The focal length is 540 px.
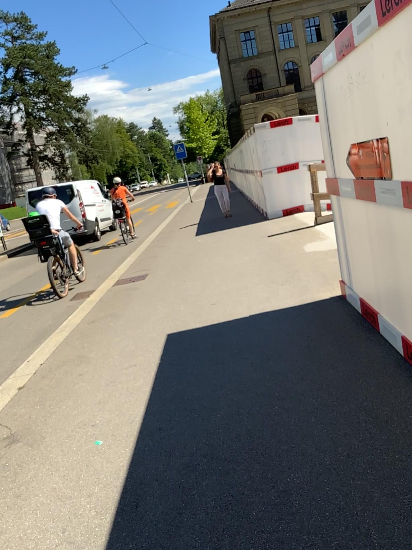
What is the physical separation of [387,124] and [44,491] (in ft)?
8.78

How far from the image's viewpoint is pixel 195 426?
312cm

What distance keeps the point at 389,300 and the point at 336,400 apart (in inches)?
33.2

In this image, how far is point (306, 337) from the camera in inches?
166

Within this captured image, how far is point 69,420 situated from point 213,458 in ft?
4.28

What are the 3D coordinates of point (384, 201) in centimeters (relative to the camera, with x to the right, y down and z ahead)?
(106, -43, 323)

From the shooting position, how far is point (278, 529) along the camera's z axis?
2134 millimetres

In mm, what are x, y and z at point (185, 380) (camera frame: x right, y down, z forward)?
(-145, 748, 3830)

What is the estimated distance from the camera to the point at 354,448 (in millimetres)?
2578

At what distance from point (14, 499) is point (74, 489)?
1.07ft

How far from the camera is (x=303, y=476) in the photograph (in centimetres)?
244

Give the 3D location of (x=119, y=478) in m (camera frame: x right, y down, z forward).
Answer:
(-0.44, 1.03, 2.74)

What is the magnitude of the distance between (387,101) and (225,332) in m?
2.44

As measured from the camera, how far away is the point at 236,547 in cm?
209

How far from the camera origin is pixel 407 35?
2.48 meters

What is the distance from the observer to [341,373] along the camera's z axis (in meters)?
3.45

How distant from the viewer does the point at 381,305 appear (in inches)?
146
